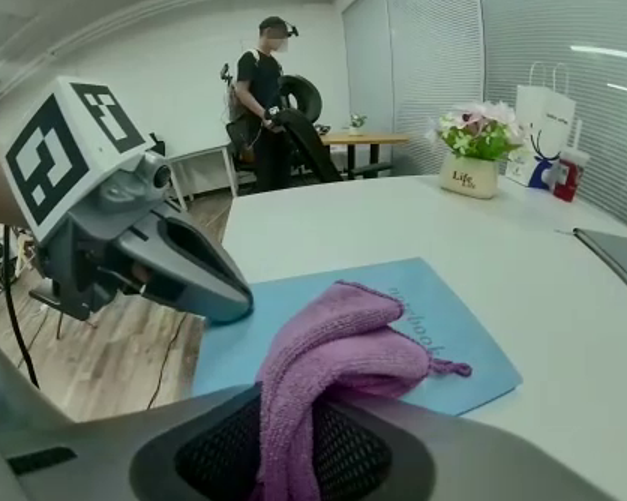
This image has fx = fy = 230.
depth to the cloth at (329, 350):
9.3 centimeters
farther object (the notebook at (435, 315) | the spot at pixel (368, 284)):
The spot at pixel (368, 284)
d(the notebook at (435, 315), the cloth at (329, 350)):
11.5 centimeters
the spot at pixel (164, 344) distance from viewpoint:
109.1 centimeters
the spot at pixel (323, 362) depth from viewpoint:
8.7 centimeters
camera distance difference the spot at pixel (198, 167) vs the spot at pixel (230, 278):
300.7 centimeters
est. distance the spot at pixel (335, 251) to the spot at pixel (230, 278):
13.6 centimeters
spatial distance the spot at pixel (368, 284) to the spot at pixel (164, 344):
138.3 centimeters
